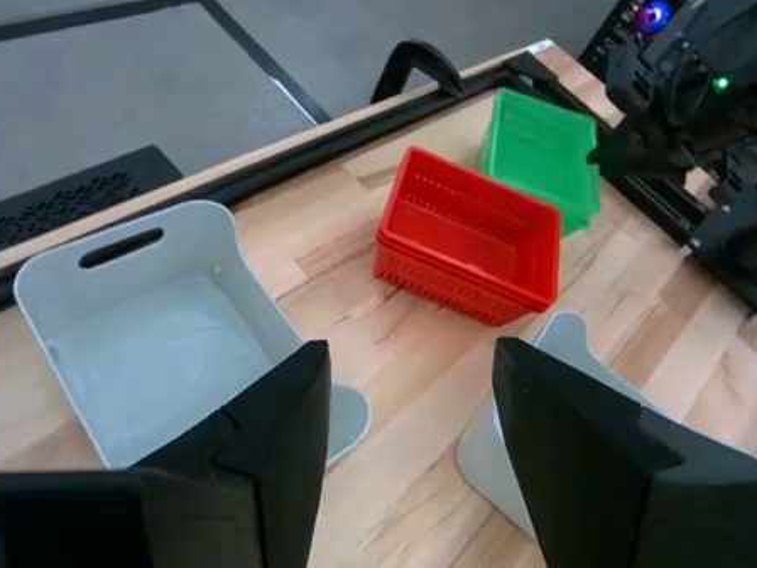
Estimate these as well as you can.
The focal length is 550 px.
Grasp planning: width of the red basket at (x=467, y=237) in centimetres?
16.9 centimetres
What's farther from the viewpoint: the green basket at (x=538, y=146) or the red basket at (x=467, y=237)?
the green basket
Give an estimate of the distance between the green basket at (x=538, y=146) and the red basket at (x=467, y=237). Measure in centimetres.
17.0 centimetres
